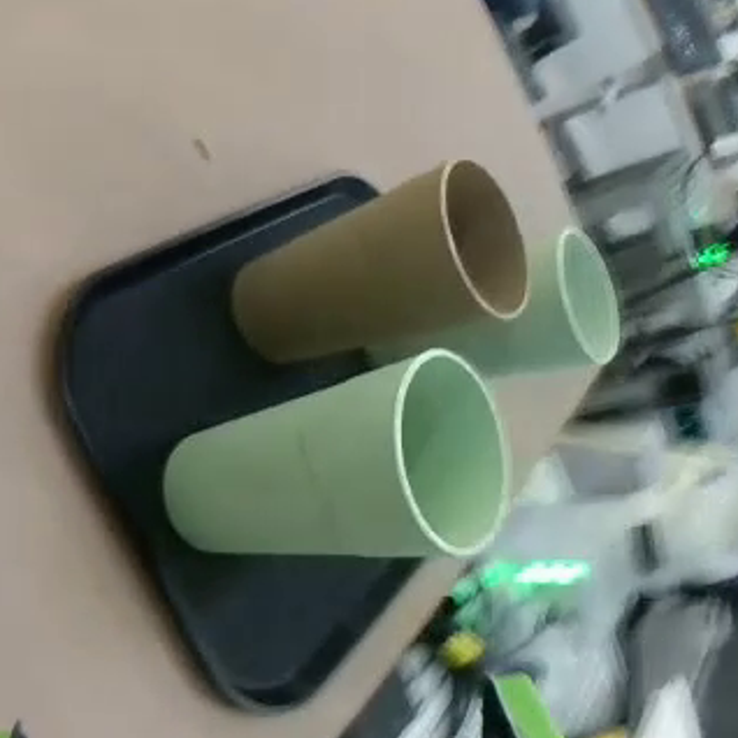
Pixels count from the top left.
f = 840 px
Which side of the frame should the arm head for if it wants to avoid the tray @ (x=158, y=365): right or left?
right

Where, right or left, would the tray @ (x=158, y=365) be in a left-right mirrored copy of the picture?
right

